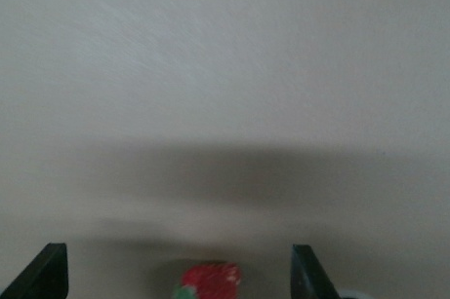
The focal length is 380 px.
From the hand's current position, the strawberry is to the right.
Counting only the direction the gripper points, the strawberry is ahead of the jaw tips by 3cm.
